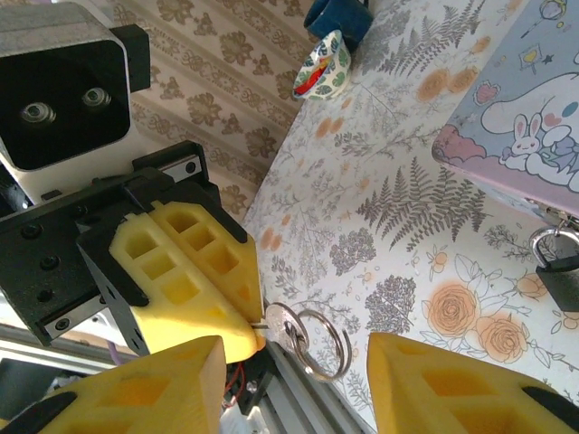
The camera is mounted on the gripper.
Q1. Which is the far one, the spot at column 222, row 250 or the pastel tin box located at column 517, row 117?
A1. the pastel tin box located at column 517, row 117

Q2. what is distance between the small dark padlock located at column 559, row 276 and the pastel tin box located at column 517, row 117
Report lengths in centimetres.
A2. 8.8 centimetres

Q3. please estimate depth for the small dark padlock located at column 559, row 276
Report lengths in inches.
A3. 7.3 inches

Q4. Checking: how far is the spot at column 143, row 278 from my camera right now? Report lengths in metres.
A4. 0.117 metres

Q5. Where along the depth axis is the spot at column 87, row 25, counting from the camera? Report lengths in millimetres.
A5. 107 millimetres

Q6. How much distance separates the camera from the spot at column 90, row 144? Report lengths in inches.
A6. 5.1 inches

